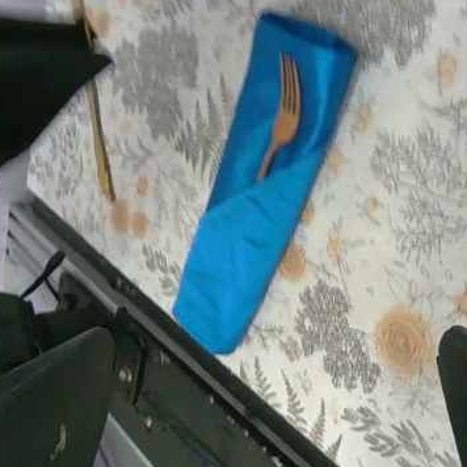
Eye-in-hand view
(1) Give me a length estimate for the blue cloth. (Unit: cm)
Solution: 25.4 cm
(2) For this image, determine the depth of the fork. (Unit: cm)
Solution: 39.2 cm
